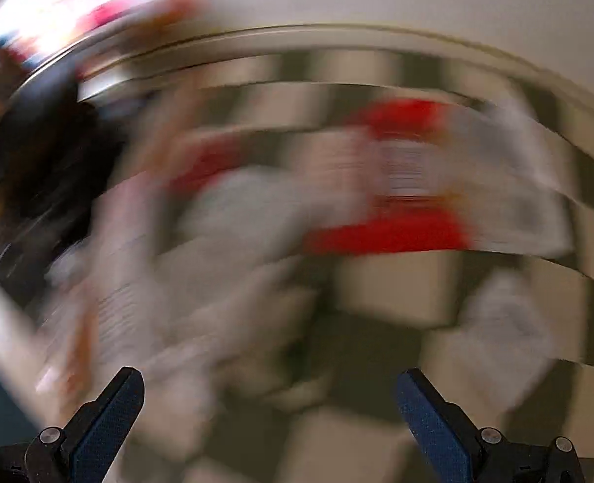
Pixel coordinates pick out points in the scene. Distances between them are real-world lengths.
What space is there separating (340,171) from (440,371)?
19.3cm

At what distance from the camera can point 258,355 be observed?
23.0 cm

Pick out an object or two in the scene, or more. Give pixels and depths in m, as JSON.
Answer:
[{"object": "checked cloth", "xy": [370, 441], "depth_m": 0.186}]

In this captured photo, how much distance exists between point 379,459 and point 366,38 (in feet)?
1.552

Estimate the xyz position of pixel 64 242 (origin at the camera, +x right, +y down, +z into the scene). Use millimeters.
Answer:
(-331, -10, 339)

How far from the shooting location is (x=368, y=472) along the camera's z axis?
0.176 meters

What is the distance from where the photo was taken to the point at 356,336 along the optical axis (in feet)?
0.727

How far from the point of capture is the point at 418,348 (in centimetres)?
20.9

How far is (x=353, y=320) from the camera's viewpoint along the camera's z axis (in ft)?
0.745

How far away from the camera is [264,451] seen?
198 millimetres

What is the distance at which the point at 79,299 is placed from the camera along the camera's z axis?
29.4 cm

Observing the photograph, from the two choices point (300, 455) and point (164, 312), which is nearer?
point (300, 455)

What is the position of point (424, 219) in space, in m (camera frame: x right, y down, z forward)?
(0.111, -0.022, 0.247)

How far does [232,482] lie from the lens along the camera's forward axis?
0.190 metres

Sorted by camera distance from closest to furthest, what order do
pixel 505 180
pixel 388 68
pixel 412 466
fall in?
pixel 412 466 → pixel 505 180 → pixel 388 68

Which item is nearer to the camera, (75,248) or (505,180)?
(505,180)

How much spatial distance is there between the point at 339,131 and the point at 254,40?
235 mm

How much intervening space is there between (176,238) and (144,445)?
8.47 inches
